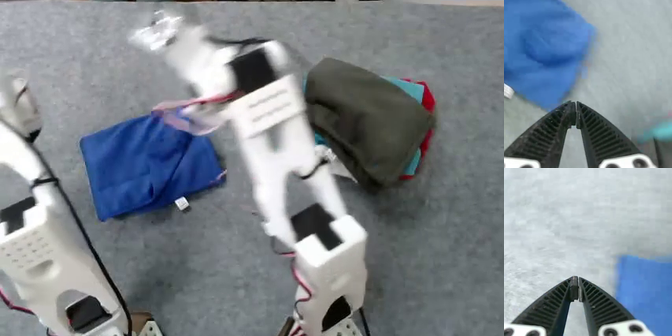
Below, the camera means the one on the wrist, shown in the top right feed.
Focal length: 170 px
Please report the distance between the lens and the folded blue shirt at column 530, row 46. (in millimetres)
Somewhere near 248 millimetres.

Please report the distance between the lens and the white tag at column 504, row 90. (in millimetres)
Somewhere near 247 millimetres.

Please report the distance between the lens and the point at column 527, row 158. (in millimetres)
Somewhere near 79 millimetres.

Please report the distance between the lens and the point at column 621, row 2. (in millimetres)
Somewhere near 271 millimetres.

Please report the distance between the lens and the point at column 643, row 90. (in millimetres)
Somewhere near 292 millimetres.

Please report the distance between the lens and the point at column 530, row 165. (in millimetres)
Somewhere near 72 millimetres.

